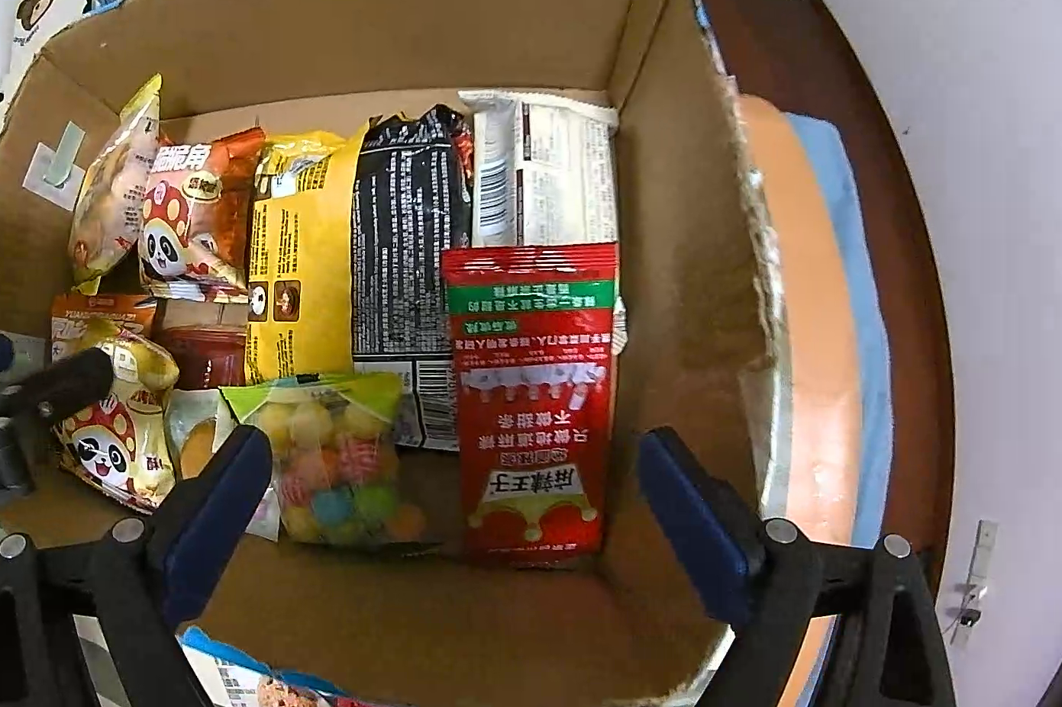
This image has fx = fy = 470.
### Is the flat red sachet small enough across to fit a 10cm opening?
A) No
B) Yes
B

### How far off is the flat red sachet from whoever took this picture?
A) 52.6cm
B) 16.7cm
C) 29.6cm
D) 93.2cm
B

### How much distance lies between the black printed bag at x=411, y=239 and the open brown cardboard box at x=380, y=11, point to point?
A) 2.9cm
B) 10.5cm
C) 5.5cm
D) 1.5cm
B

